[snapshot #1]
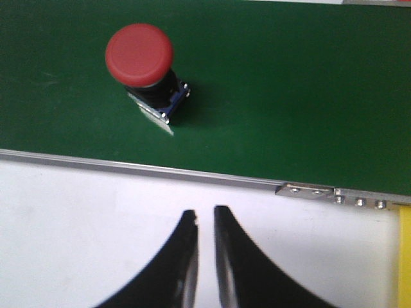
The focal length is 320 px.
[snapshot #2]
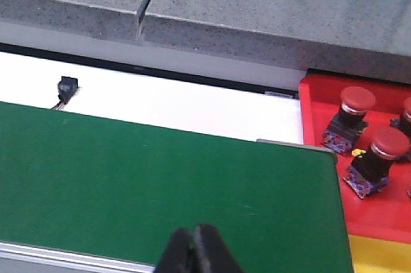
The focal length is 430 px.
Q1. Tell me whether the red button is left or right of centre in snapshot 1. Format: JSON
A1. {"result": "left"}

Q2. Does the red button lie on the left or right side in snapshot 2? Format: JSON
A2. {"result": "right"}

